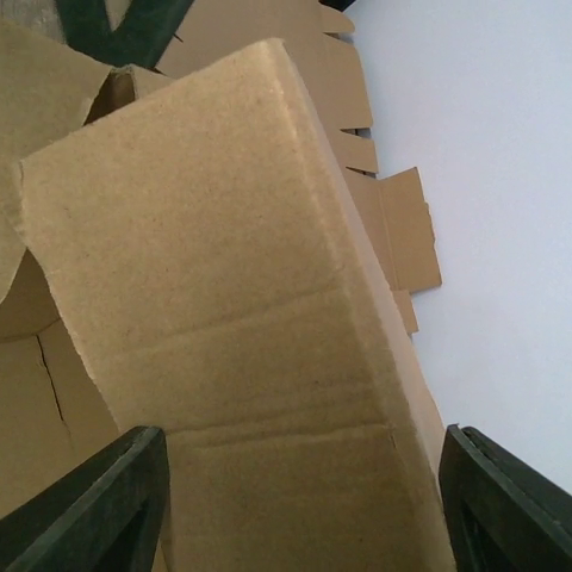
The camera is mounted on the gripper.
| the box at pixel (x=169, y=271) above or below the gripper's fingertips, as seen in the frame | Above. |
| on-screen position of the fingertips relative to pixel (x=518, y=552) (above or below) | Above. |
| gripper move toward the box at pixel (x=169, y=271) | Left 2.5 centimetres, then up 3.7 centimetres, then forward 0.9 centimetres. |
